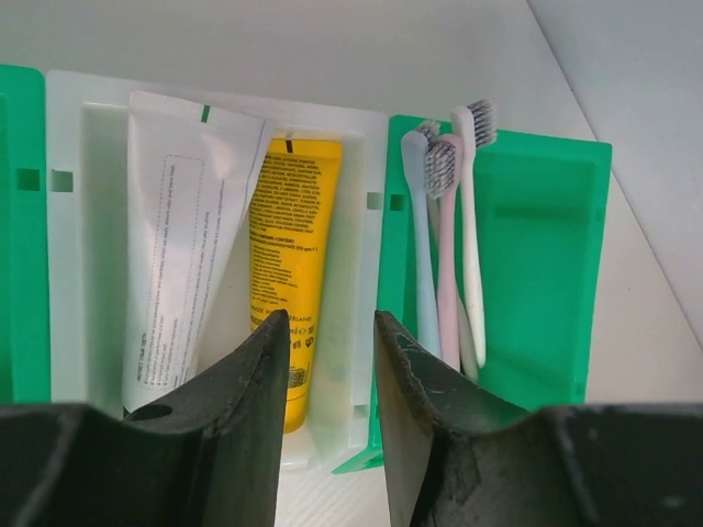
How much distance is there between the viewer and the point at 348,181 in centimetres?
19.3

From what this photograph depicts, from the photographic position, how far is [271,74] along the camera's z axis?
24.6cm

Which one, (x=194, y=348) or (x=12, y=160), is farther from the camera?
(x=194, y=348)

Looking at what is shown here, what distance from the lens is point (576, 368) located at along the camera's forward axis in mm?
238

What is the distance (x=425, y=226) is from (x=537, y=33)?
183 mm

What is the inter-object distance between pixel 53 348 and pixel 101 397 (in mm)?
30

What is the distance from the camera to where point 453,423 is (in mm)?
65

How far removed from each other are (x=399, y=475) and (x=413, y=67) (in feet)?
0.80

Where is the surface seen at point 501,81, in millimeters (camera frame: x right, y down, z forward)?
(93, -113, 295)

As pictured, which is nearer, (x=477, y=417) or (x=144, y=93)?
(x=477, y=417)

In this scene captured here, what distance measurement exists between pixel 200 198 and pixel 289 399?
0.359 ft

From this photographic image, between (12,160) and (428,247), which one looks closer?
(12,160)

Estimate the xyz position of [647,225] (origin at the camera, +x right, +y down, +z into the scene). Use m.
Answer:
(0.212, -0.027, 0.343)

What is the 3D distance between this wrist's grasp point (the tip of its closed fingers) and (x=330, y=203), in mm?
69

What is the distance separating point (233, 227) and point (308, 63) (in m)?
0.12

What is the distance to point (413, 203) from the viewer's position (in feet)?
0.64

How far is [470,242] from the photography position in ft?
0.73

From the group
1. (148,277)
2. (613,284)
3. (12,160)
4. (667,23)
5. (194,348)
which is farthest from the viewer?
(613,284)

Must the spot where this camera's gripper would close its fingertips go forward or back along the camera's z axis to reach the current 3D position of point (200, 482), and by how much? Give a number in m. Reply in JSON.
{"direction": "back", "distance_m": 0.096}

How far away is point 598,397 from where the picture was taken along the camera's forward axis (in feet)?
1.17

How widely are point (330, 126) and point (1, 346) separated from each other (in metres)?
0.18

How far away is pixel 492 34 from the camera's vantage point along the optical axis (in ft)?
0.95

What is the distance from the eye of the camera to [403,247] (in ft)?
0.65

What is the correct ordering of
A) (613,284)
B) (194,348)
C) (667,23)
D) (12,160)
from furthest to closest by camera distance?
(613,284), (667,23), (194,348), (12,160)

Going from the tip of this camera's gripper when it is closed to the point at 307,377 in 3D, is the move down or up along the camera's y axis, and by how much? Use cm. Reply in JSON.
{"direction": "down", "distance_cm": 3.7}

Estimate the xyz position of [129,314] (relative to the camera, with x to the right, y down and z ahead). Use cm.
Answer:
(-8.5, 1.9, 17.7)

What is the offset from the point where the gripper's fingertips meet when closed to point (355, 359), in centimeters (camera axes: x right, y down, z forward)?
(0.8, 2.2, 4.7)
